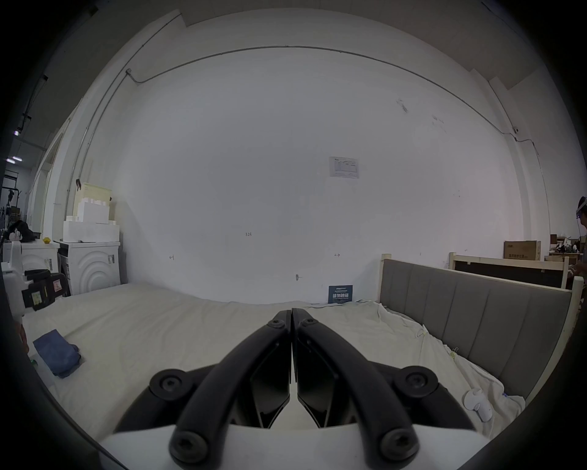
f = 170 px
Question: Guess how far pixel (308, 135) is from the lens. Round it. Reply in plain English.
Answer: I'd estimate 46 in.

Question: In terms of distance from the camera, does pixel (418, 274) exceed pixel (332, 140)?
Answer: No.

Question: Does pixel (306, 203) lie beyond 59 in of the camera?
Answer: No.

